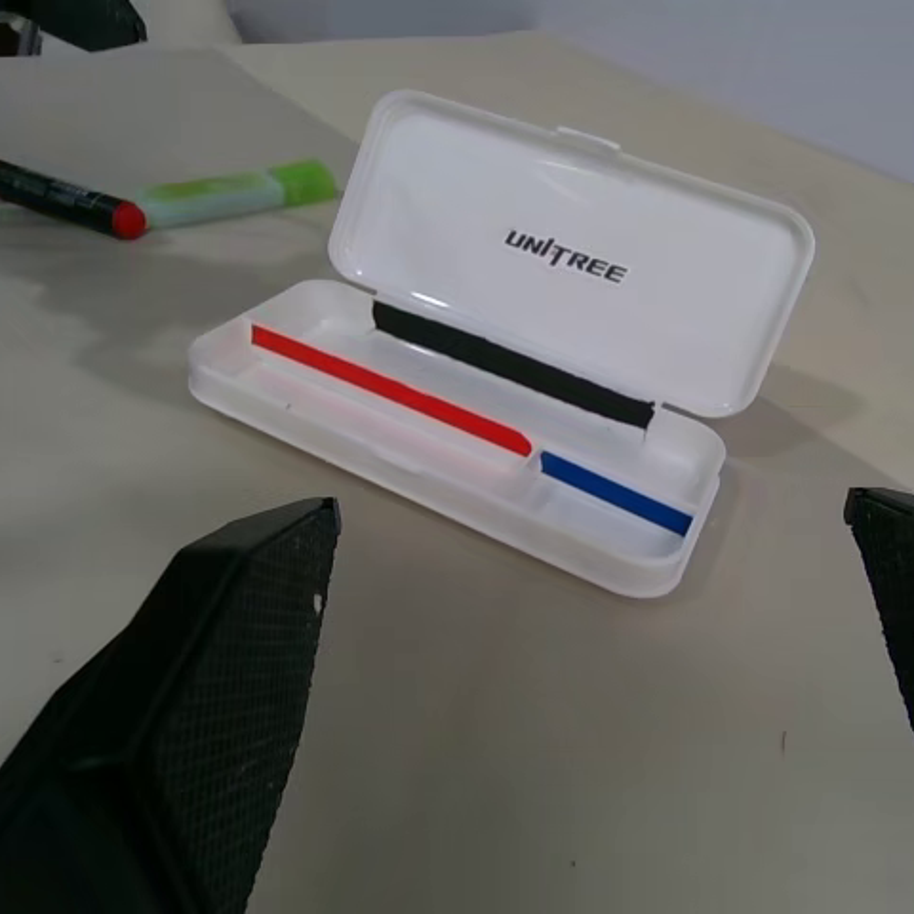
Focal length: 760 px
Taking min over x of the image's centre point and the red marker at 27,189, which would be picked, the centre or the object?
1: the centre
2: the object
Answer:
2
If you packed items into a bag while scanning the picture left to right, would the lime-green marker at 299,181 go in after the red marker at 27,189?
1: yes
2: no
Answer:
1
